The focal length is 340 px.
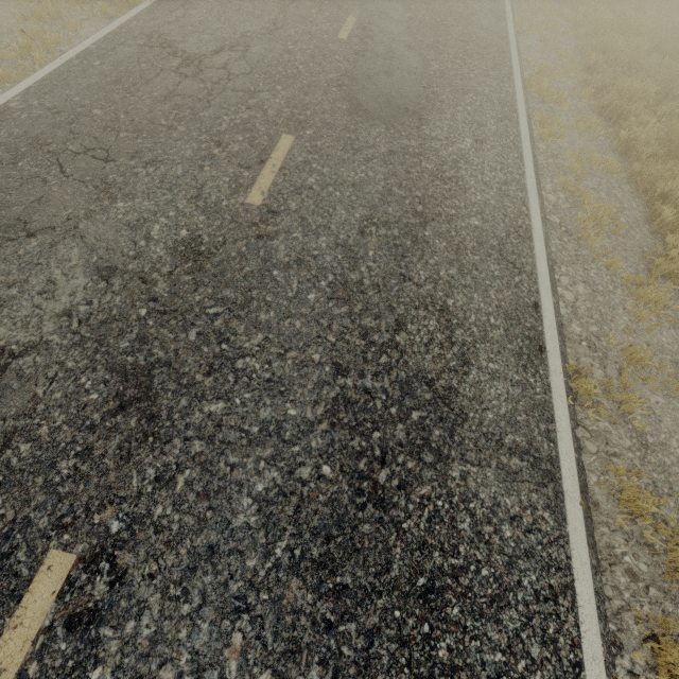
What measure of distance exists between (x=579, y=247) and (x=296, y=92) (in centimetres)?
482

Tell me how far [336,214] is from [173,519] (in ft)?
11.2

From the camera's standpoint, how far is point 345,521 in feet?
8.14

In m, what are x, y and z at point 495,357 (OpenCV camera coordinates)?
(1.60, 0.18, 3.46)

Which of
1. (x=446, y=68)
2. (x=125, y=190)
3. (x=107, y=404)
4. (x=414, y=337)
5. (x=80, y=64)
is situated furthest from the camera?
(x=446, y=68)

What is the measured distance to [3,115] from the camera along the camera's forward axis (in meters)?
4.23

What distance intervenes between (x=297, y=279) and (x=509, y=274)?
2.57 metres

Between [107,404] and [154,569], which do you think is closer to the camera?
[154,569]

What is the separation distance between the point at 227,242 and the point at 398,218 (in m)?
2.07

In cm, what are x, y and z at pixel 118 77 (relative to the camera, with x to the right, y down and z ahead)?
(-319, -377, 489)

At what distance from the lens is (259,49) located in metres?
5.81

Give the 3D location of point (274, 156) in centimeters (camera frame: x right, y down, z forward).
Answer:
(-85, -237, 440)

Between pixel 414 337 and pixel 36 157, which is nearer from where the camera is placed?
pixel 414 337

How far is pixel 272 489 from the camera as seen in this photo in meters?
2.50

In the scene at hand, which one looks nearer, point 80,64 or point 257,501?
point 257,501

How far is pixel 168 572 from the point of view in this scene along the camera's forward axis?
2.17 meters

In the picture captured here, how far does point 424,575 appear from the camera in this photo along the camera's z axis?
2412 mm

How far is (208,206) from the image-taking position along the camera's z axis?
380 cm

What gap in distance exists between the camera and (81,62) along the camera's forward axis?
5.03m

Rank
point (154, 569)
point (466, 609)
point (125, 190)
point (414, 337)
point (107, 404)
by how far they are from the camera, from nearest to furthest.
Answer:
point (154, 569), point (466, 609), point (107, 404), point (414, 337), point (125, 190)

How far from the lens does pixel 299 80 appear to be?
5.47 metres

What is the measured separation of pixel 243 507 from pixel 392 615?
1228 mm

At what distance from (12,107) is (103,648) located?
5.98 metres
